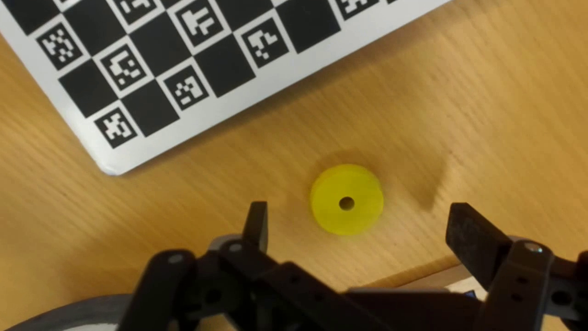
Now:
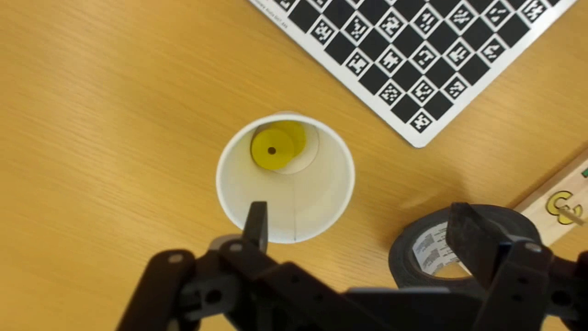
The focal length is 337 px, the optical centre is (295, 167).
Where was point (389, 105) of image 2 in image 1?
[58, 69]
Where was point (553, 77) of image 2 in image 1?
[368, 142]
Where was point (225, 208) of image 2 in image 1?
out of view
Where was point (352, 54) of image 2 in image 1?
out of view
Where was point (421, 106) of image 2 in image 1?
[119, 98]
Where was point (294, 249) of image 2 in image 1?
out of view
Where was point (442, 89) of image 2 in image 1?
[160, 79]
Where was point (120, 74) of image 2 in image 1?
out of view
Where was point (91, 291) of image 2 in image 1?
out of view
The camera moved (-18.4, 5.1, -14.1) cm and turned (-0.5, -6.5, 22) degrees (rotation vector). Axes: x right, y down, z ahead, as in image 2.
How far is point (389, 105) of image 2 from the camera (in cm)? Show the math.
Same point in image 1: (58, 69)
Lens distortion: small
Corrected for the turn = (58, 69) rotated by (0.5, 6.5, -22) degrees = (92, 155)
Disparity in x = 92 − 389 = -297 px
Pixels from centre = 92 − 295 = -203 px
Depth = (focal length × move right − pixels from centre × move ahead) ÷ disparity = (337 × (-18.4) − (-203) × (-14.1)) ÷ (-297) = (-6200.8 − 2862.3) ÷ (-297) = -9063.1 ÷ (-297) = 30.5 cm
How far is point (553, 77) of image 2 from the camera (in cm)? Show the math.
Same point in image 1: (368, 142)
Lens distortion: small
Corrected for the turn = (368, 142) rotated by (0.5, 6.5, -22) degrees = (392, 105)
Disparity in x = 392 − 553 = -161 px
Pixels from centre = 392 − 295 = 97 px
Depth = (focal length × move right − pixels from centre × move ahead) ÷ disparity = (337 × (-18.4) − 97 × (-14.1)) ÷ (-161) = (-6200.8 − (-1367.7)) ÷ (-161) = -4833.1 ÷ (-161) = 30.0 cm
